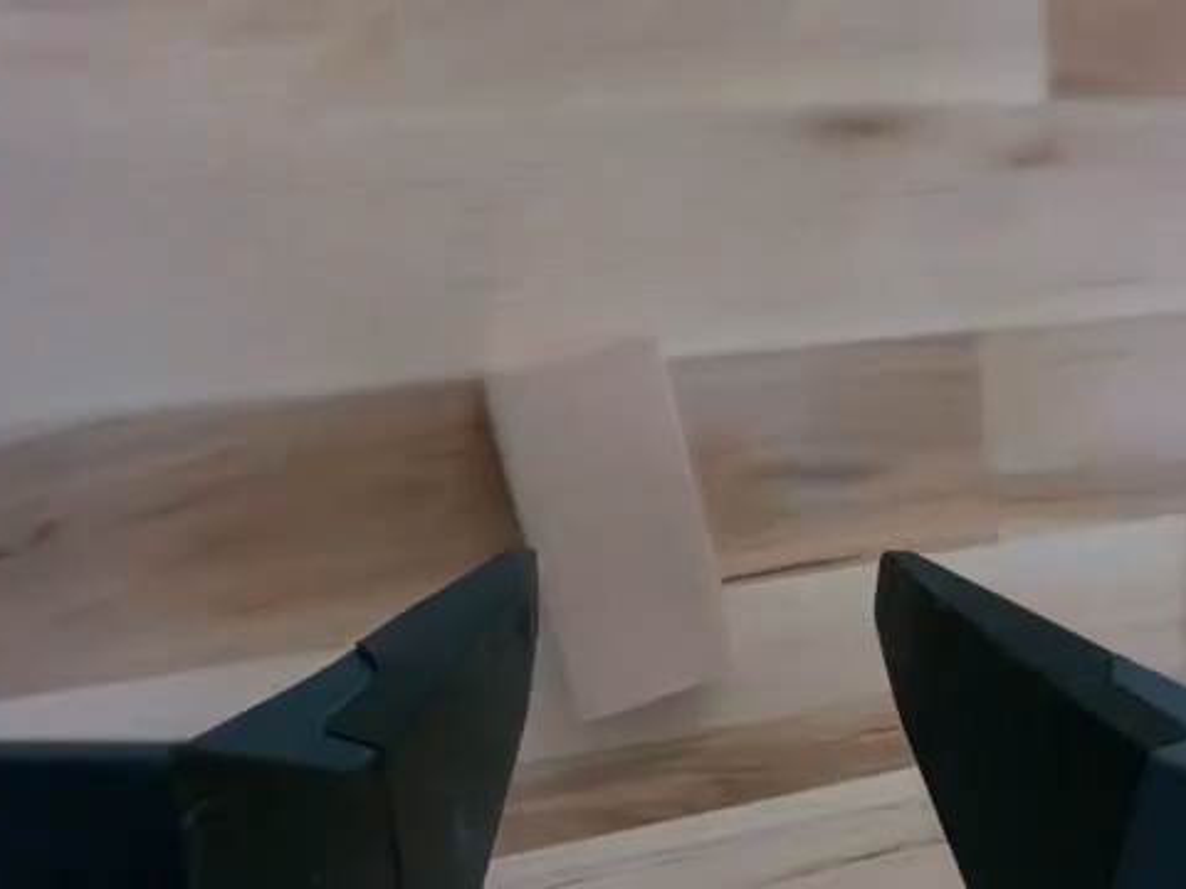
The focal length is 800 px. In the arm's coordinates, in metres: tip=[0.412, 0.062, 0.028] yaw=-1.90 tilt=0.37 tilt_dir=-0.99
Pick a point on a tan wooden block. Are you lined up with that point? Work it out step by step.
Tan wooden block: pixel (604, 524)
Going straight down, the gripper lands at: (662, 550)
Offset right in the picture ~ -0.010 m
Offset up in the picture ~ 0.005 m
Picture right, in the arm's axes = (cos(yaw), sin(yaw)) = (cos(-1.90), sin(-1.90)) = (-0.323, -0.946)
Picture up, in the arm's axes = (-sin(yaw), cos(yaw)) = (0.946, -0.323)
Move = offset right * picture right + offset up * picture up = -0.010 * (-0.323, -0.946) + 0.005 * (0.946, -0.323) = (0.008, 0.008) m
Goal = tip + move = (0.412, 0.062) + (0.008, 0.008) = (0.420, 0.070) m
Length of the move = sqrt(0.008**2 + 0.008**2) = 0.011 m
Lined up (within 0.02 m)? 0.011 < 0.02, so yes
